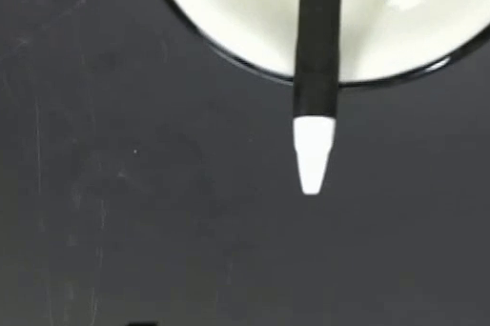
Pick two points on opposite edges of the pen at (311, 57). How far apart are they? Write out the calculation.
Physical span ≈ 1.1 cm
Edges: (294, 57), (340, 58)
Span in pixels = √((340 - 294)² + (58 - 57)²) = 46 px
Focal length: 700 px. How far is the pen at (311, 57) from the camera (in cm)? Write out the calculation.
Depth = focal length × physical span / span in pixels = 700 × 1.1 / 46 = 16.7 cm
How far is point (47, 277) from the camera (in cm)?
43.4
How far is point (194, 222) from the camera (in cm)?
37.1
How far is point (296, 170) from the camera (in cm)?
33.0
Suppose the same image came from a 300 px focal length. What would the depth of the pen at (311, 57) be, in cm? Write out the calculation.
Depth = focal length × physical span / span in pixels = 300 × 1.1 / 46 = 7.2 cm
